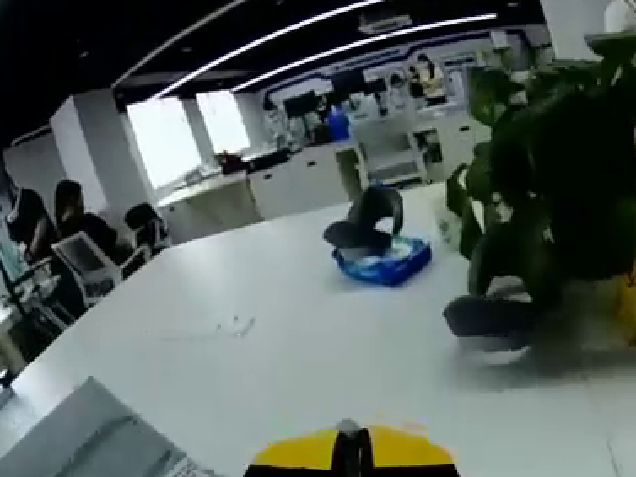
From the viewpoint of this photo, the potted plant @ (567, 189) is 25 cm away.
The point at (409, 133) sits 258 cm from the camera.
The camera sees the point at (274, 189) at a depth of 295 cm.
In camera coordinates, the point at (75, 154) has a depth of 378 cm.
Looking through the camera, the point at (169, 48) is about 411 cm away.
The difference in camera distance, the point at (186, 233) minus the point at (464, 127), is 110 cm.
As the crow flies, the potted plant @ (567, 189) to the point at (169, 48) is 519 cm.
The depth of the point at (554, 36) is 250 cm.
